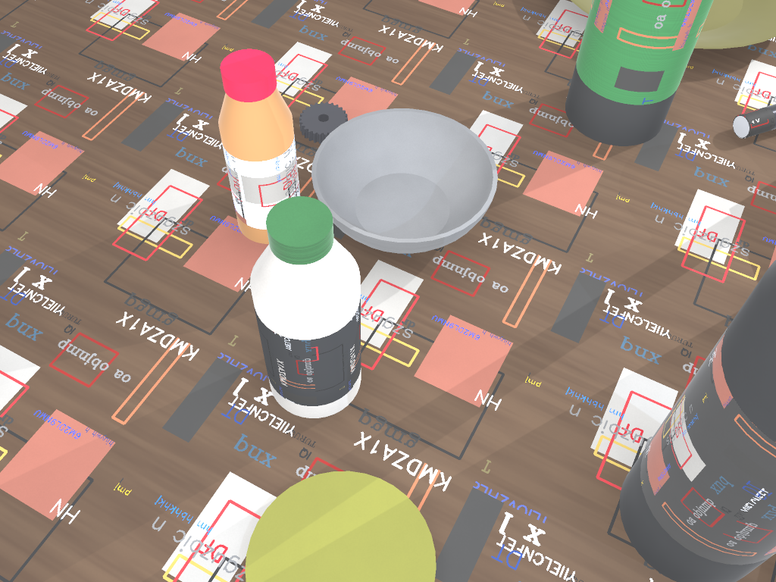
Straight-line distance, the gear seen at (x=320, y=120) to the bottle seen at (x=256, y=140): 15 centimeters.
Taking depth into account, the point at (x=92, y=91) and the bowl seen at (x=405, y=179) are 26 centimeters apart.
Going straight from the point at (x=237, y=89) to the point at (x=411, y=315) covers 17 centimeters.
